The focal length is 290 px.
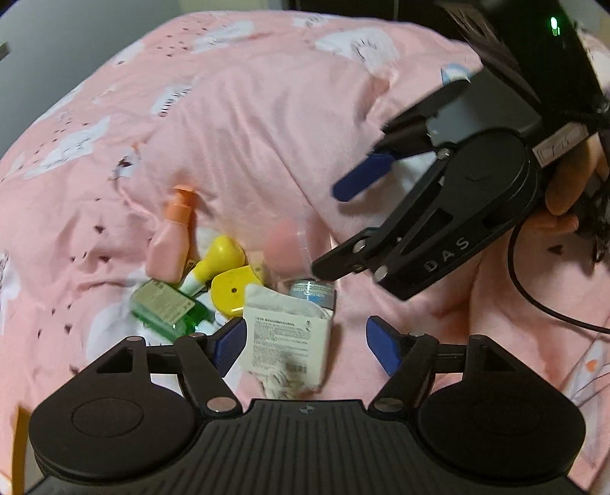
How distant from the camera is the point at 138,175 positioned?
0.28 metres

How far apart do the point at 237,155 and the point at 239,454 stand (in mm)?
258

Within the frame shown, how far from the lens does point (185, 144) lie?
26.6 centimetres

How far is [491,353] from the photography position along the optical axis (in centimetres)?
7.6

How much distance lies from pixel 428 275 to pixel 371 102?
202mm

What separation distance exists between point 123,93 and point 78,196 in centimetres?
41.7

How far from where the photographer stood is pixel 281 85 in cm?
25.6

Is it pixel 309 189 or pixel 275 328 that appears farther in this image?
pixel 309 189

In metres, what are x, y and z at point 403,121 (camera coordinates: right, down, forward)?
(0.065, -0.088, 0.168)

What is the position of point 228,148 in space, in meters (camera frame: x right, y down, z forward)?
(-0.076, -0.103, 0.260)

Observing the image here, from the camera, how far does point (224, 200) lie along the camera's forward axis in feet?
0.89

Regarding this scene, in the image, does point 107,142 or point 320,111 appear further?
point 107,142

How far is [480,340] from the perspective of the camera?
0.08 metres

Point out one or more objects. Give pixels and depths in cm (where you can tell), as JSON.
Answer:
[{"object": "green bottle", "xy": [164, 308], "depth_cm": 23.8}, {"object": "white labelled packet", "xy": [288, 335], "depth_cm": 20.6}, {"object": "orange cap", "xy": [180, 211], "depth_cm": 26.6}, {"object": "yellow bulb bottle", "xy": [219, 257], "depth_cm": 26.0}, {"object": "clear pink-topped container", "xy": [284, 243]}, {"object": "yellow lid", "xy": [232, 291], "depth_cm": 24.6}]

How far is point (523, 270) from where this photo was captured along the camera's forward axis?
18.0cm

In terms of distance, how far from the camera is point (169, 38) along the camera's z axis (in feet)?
2.14

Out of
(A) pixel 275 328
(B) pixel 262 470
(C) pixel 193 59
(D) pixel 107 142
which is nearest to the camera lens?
(B) pixel 262 470

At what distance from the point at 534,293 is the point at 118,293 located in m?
0.38
